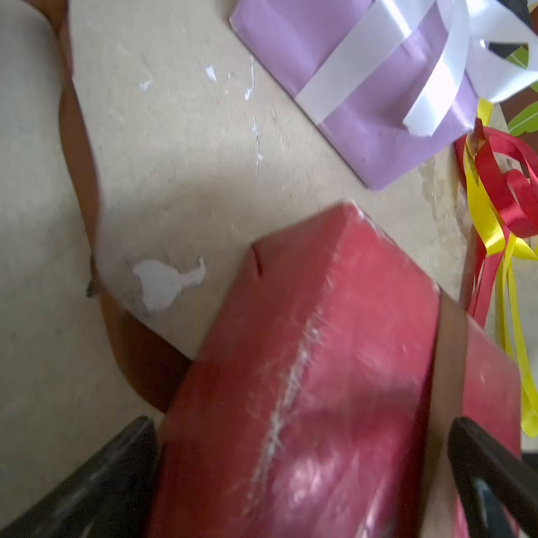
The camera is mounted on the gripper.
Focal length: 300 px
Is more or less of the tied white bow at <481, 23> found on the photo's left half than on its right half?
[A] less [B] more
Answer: [A]
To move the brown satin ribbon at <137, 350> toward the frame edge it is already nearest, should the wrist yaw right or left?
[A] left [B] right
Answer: [B]
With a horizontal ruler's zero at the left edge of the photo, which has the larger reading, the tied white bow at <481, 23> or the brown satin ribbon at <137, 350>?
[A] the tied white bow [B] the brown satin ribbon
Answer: [A]
